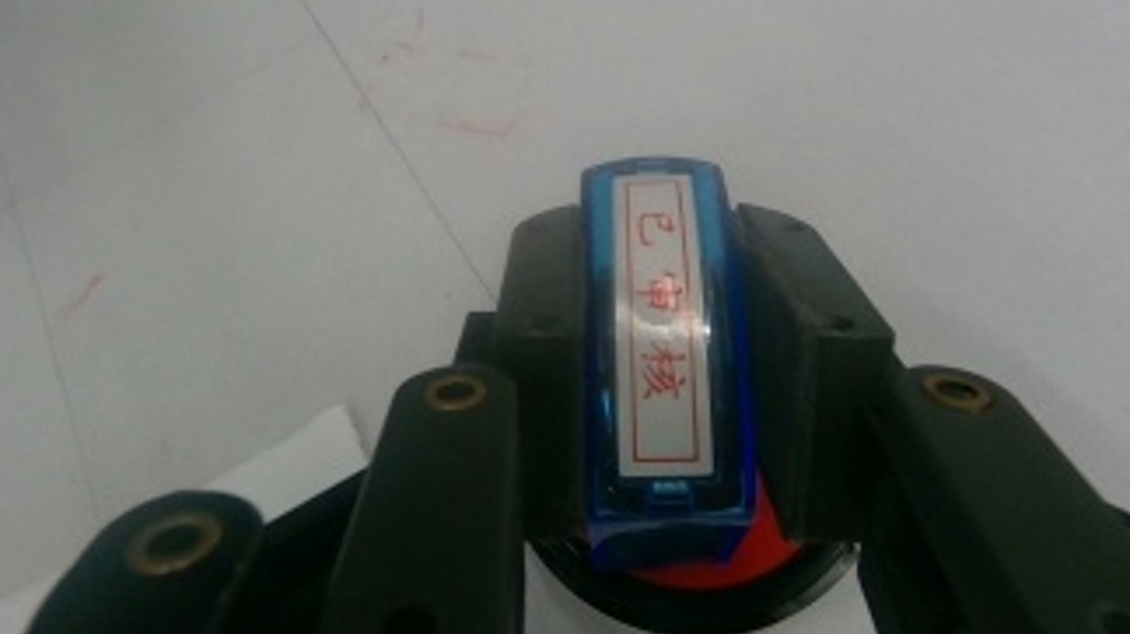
How broad is the red-lettered white label?
Answer:
Around 1.0 cm across.
From the camera, how far is the red-lettered white label?
Answer:
It's about 9.0 cm away.
Tell me the actual length of the red-lettered white label.
Answer:
It measures roughly 3.6 cm.
